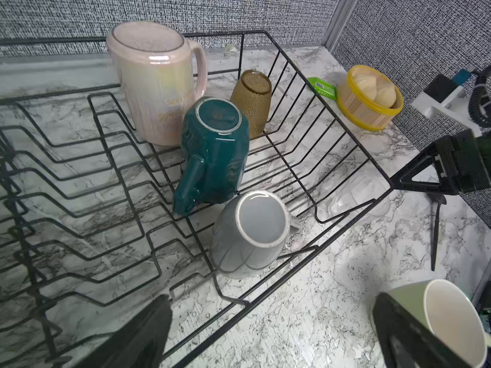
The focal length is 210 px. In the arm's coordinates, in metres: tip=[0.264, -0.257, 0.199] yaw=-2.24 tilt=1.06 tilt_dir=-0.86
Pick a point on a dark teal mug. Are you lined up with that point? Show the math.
Dark teal mug: pixel (216, 129)
Spot straight below the gripper: (223, 315)
Error right in the picture ~ -0.036 m
Error up in the picture ~ 0.144 m
Picture right, in the arm's axes = (cos(yaw), sin(yaw)) = (cos(-2.24), sin(-2.24)) = (-0.620, -0.784)
Picture up, in the arm's axes = (-sin(yaw), cos(yaw)) = (0.784, -0.620)
Move = error right * picture right + error up * picture up = -0.036 * (-0.620, -0.784) + 0.144 * (0.784, -0.620) = (0.135, -0.061) m
Target = tip + move = (0.264, -0.257) + (0.135, -0.061) = (0.399, -0.318) m
Length of the move = sqrt(0.135**2 + (-0.061)**2) = 0.148 m
Lined up (within 0.02 m)? 0.148 >= 0.02, so no
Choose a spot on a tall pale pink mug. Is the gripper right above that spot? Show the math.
Tall pale pink mug: pixel (150, 51)
Spot straight below the gripper: (223, 315)
Error right in the picture ~ -0.113 m
Error up in the picture ~ 0.217 m
Picture right, in the arm's axes = (cos(yaw), sin(yaw)) = (cos(-2.24), sin(-2.24)) = (-0.620, -0.784)
Picture up, in the arm's axes = (-sin(yaw), cos(yaw)) = (0.784, -0.620)
Move = error right * picture right + error up * picture up = -0.113 * (-0.620, -0.784) + 0.217 * (0.784, -0.620) = (0.240, -0.046) m
Target = tip + move = (0.264, -0.257) + (0.240, -0.046) = (0.504, -0.303) m
Length of the move = sqrt(0.240**2 + (-0.046)**2) = 0.244 m
Lined up (within 0.02 m)? 0.244 >= 0.02, so no
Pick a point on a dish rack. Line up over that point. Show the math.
Dish rack: pixel (302, 147)
Spot straight below the gripper: (223, 315)
Error right in the picture ~ 0.131 m
Error up in the picture ~ 0.274 m
Picture right, in the arm's axes = (cos(yaw), sin(yaw)) = (cos(-2.24), sin(-2.24)) = (-0.620, -0.784)
Picture up, in the arm's axes = (-sin(yaw), cos(yaw)) = (0.784, -0.620)
Move = error right * picture right + error up * picture up = 0.131 * (-0.620, -0.784) + 0.274 * (0.784, -0.620) = (0.134, -0.273) m
Target = tip + move = (0.264, -0.257) + (0.134, -0.273) = (0.398, -0.530) m
Length of the move = sqrt(0.134**2 + (-0.273)**2) = 0.304 m
Lined up before moving (within 0.02 m)? 0.304 >= 0.02, so no
